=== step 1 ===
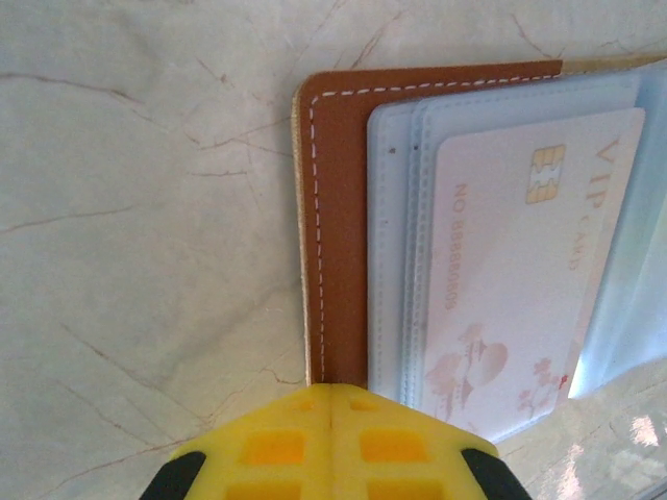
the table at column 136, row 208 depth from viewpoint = 2.5 inches
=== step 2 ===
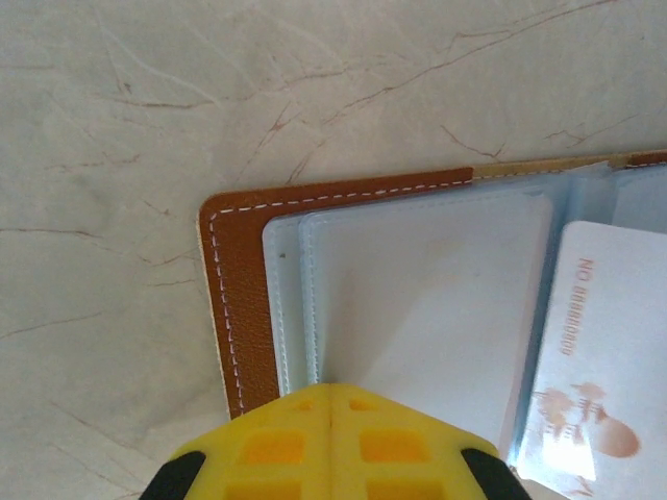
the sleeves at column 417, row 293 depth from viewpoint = 3.5 inches
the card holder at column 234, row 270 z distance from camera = 3.2 inches
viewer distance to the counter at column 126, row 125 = 2.7 inches
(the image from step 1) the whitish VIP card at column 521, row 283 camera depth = 3.6 inches
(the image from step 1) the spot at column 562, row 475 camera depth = 7.0 inches
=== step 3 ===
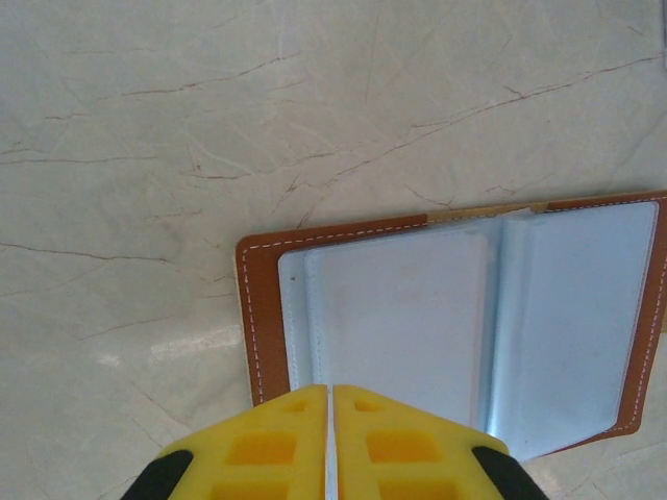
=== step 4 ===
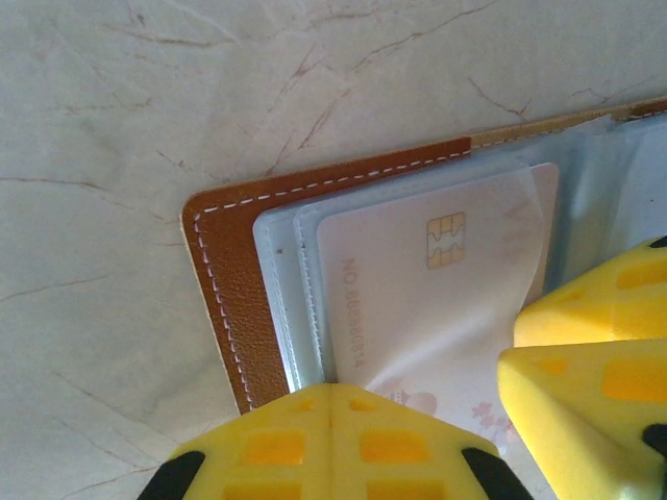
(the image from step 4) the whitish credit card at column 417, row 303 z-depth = 3.5 inches
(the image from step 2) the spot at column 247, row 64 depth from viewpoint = 2.7 inches
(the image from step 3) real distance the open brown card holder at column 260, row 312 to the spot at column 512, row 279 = 3.2 inches
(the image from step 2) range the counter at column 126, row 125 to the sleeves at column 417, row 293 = 2.5 inches
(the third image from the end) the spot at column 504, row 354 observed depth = 4.1 inches
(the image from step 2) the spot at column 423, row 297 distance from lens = 3.5 inches
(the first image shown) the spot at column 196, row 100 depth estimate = 2.4 inches
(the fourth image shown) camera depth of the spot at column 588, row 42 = 3.4 inches
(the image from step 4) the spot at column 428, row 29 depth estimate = 2.9 inches
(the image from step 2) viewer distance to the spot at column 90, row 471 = 3.6 inches
